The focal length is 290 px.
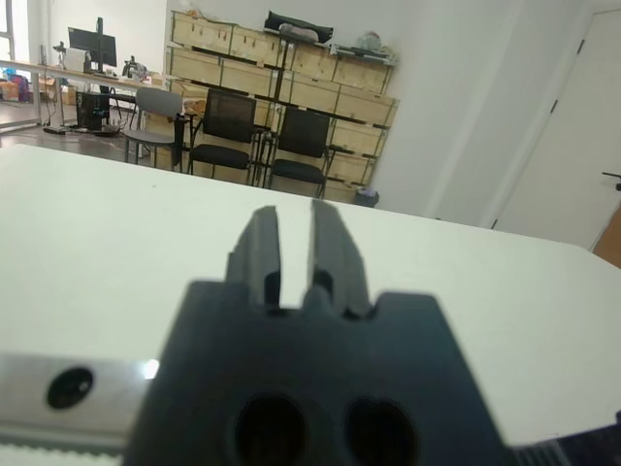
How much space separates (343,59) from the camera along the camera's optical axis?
273.1 centimetres

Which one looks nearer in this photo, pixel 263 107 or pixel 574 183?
pixel 574 183

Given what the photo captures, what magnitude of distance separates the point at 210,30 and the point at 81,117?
189.5 cm

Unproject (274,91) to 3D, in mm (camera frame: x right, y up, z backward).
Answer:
(-188, 1380, -2767)

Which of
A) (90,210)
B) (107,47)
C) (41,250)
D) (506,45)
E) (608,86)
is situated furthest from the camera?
(107,47)

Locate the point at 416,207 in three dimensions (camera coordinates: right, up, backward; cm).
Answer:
(128.3, 28.4, -298.1)

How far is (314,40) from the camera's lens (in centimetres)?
258.5

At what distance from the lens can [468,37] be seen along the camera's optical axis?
240.4 centimetres

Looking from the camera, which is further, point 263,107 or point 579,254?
point 263,107

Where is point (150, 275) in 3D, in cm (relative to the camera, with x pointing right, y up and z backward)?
(-15.8, -4.5, -31.6)

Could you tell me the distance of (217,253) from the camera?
38.5 cm

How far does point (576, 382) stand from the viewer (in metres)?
0.292

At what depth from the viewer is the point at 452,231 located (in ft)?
2.250

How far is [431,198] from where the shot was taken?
2871 mm

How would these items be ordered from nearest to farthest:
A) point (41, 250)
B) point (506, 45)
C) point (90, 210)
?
point (41, 250)
point (90, 210)
point (506, 45)

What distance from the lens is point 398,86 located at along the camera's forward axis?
2824mm

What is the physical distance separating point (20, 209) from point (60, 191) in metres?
0.078

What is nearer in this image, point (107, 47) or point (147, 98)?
point (147, 98)

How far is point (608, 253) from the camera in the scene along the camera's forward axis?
159.9 cm

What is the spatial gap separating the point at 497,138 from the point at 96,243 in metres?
3.010

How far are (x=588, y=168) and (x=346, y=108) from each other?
1934mm

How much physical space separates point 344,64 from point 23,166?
113.18 inches

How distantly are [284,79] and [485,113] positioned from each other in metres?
1.805
